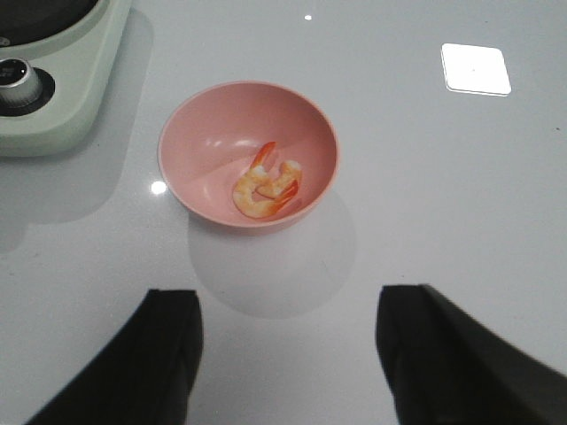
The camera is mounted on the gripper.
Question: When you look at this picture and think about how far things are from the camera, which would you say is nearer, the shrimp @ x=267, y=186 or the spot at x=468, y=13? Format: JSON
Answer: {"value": "shrimp @ x=267, y=186"}

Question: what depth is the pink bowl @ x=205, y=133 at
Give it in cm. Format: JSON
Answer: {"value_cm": 35.9}

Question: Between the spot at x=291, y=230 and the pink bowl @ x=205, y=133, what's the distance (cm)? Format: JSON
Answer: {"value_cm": 10.7}

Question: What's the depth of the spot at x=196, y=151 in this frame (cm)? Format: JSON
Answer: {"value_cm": 35.5}

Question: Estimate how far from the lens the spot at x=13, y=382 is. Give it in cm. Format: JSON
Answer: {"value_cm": 28.9}

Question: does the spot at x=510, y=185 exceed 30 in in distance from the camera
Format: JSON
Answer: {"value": false}

